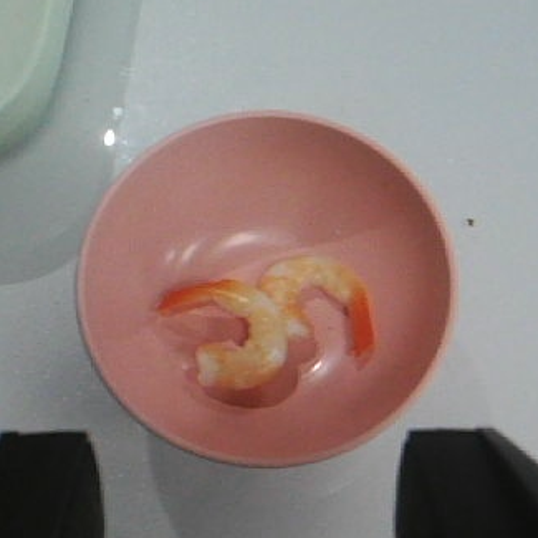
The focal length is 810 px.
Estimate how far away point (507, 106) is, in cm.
37.8
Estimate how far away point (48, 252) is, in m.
0.36
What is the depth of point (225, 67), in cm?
39.5
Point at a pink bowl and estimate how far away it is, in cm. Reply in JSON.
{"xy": [240, 192], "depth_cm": 34.0}
